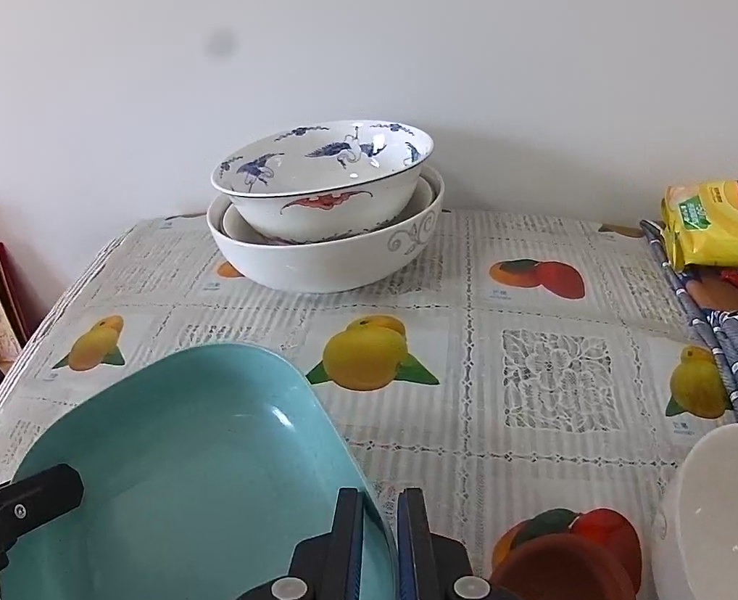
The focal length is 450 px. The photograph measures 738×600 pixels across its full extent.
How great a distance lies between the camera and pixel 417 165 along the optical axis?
0.311 meters

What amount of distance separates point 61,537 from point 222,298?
0.261 m

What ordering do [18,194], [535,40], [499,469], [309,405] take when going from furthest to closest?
[18,194] → [535,40] → [499,469] → [309,405]

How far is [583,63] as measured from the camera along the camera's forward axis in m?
0.369

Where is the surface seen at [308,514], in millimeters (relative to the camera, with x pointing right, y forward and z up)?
(-21, 136, -71)

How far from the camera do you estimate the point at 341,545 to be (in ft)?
0.274

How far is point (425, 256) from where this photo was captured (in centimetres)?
39.6

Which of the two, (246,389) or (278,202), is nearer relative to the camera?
(246,389)

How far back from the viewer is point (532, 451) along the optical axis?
0.765 feet

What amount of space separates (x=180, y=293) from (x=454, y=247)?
0.826 ft

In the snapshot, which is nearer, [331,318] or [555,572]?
[555,572]

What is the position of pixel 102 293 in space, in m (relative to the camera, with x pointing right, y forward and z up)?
(-0.276, 0.409, 0.019)

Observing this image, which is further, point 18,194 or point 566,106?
point 18,194

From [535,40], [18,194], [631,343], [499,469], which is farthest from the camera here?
[18,194]

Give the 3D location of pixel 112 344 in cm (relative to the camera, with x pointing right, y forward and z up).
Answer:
(-22.1, 34.0, -2.9)

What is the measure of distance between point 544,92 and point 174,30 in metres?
0.391

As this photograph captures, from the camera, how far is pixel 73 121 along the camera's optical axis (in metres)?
0.460

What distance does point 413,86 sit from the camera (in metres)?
0.415

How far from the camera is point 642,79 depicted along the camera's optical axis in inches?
14.22

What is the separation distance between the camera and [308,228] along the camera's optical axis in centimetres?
31.3

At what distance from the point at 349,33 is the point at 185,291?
0.295 m

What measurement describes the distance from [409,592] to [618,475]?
0.201 m

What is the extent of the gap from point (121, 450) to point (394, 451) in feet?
0.487
